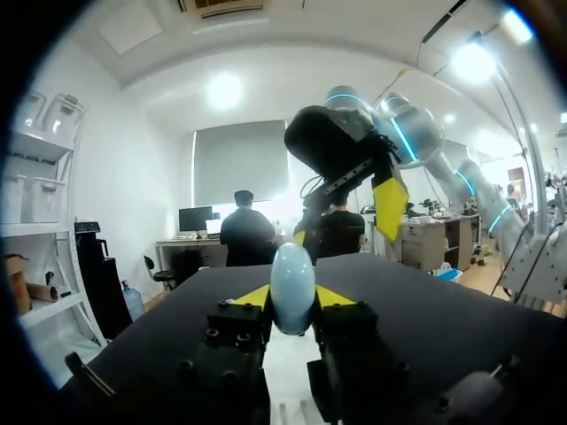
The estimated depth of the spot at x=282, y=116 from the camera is 2.62 m.
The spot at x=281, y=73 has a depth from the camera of 1.61 m.
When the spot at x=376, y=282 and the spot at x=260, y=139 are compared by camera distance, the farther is the spot at x=260, y=139.
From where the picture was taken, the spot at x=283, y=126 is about 2.73 m away.
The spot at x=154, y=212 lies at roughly 1.93 m from the camera.
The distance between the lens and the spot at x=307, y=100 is 2.21 m.
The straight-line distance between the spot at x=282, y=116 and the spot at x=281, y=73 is 1.01 m.
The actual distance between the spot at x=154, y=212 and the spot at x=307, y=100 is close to 2.54 m.
